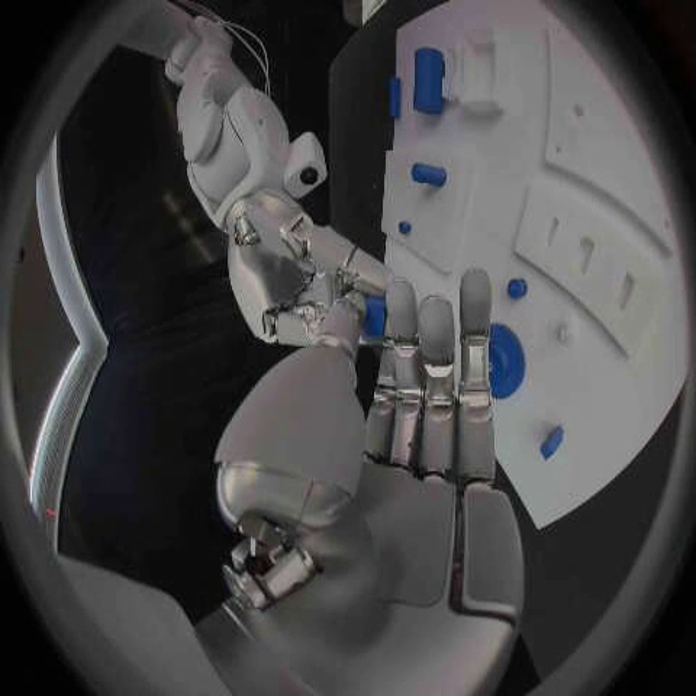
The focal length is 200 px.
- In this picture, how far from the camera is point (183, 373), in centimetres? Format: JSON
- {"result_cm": 78}
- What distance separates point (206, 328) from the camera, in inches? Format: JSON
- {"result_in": 40}
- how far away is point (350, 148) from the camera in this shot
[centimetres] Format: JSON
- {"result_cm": 35}
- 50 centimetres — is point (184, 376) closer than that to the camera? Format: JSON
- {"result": false}
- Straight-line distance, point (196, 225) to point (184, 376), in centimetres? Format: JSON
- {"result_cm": 65}
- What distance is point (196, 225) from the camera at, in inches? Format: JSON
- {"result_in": 32}
